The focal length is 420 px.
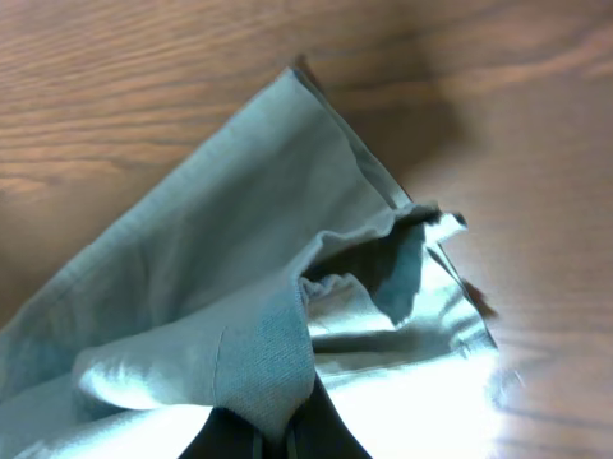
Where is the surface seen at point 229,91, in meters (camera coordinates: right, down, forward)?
(-0.059, -0.106, 0.312)

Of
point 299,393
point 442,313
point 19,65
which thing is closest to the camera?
point 299,393

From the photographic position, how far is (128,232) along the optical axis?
1.184 ft

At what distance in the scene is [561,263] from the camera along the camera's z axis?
0.924ft

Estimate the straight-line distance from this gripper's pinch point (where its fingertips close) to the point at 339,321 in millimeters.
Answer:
208

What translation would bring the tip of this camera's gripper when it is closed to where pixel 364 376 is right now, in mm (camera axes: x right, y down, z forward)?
(51, 76, 220)

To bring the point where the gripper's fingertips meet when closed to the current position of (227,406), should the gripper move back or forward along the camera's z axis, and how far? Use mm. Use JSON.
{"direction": "back", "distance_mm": 28}

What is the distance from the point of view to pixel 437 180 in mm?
290

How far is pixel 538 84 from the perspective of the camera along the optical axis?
0.264 meters

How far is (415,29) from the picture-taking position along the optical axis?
0.273 m

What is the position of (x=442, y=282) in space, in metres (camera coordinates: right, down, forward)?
(0.094, 0.037, 0.297)

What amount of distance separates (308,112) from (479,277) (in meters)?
0.166

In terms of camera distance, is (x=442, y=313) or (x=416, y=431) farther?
(x=416, y=431)

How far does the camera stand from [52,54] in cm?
34.3

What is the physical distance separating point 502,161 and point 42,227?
40.2 centimetres

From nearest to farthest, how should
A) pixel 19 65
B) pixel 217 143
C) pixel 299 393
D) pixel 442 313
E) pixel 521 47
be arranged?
pixel 299 393 < pixel 521 47 < pixel 442 313 < pixel 217 143 < pixel 19 65

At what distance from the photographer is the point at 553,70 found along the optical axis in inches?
10.27

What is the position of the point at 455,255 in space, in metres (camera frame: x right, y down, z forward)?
(0.102, 0.018, 0.297)

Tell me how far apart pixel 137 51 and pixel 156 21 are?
2.9 cm

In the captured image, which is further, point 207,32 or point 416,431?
point 416,431

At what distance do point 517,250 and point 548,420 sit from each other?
125mm

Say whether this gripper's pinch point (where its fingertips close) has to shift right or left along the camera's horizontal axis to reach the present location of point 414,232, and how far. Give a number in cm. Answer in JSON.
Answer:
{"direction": "right", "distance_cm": 8.3}

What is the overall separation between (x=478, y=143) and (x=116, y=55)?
0.940 ft

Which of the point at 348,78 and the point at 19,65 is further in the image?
the point at 19,65

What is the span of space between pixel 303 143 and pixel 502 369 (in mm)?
215

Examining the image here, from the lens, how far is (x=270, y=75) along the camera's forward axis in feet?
0.991

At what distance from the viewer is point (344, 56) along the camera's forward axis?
0.287m
